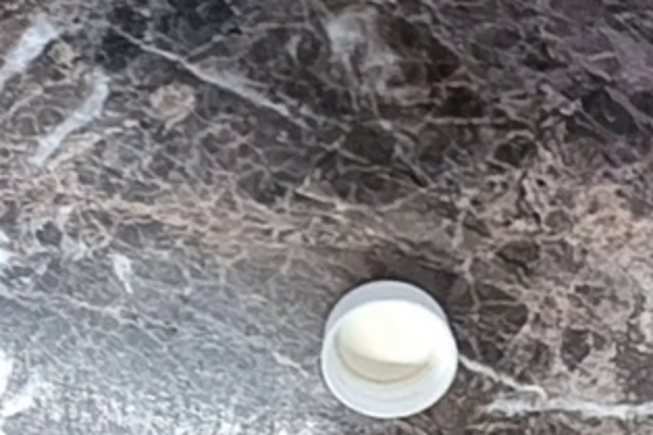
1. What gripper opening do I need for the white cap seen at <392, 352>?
2.6 cm
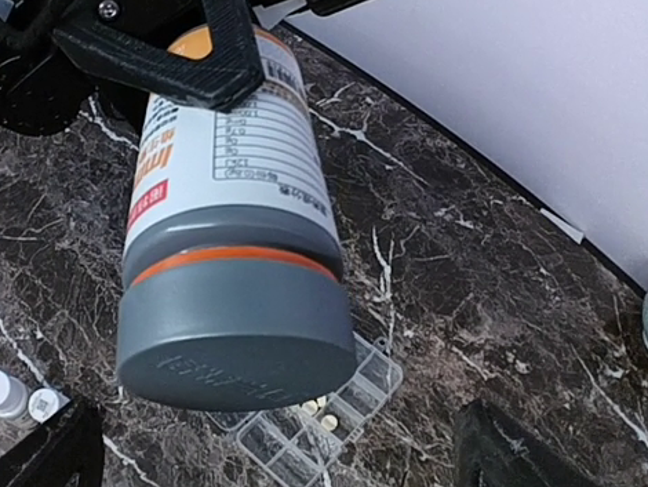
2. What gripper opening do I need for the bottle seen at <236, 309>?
4.6 cm
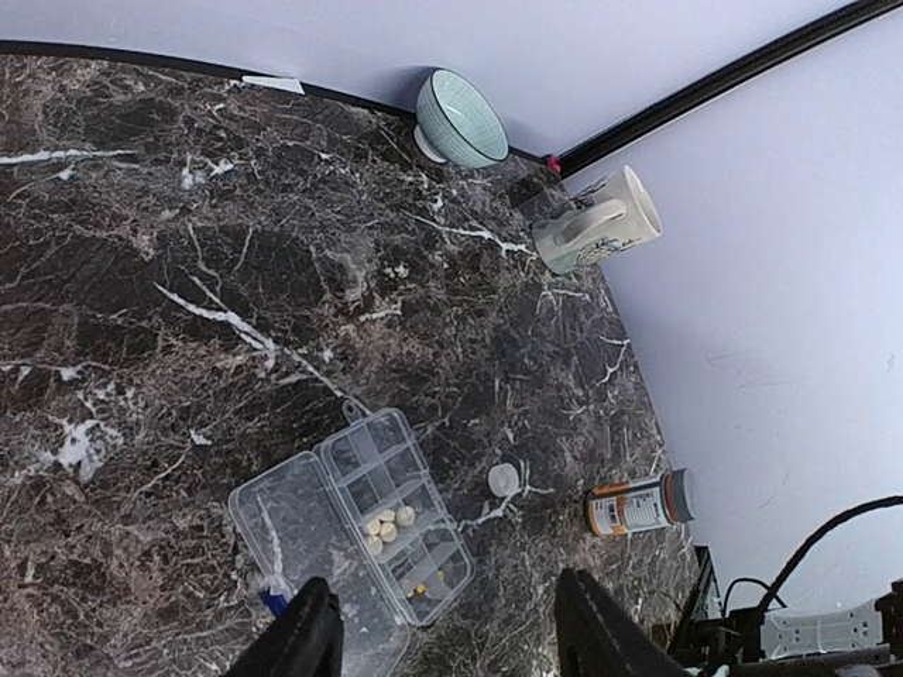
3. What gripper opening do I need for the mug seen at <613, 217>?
7.6 cm
